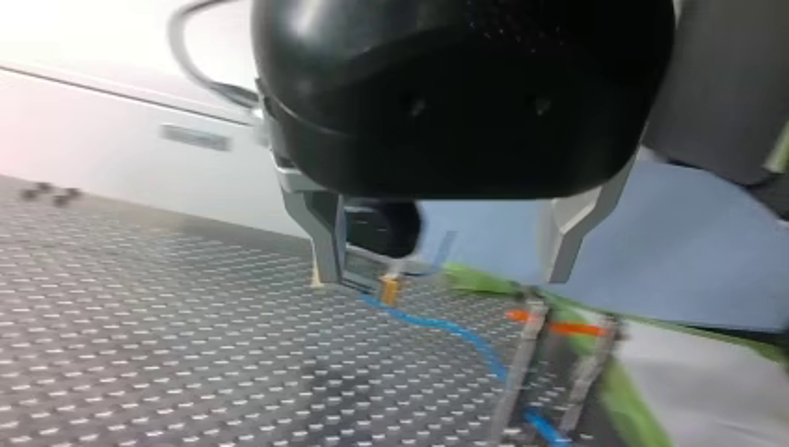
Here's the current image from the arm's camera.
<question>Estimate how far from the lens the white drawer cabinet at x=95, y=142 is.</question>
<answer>Approximately 1043 millimeters</answer>
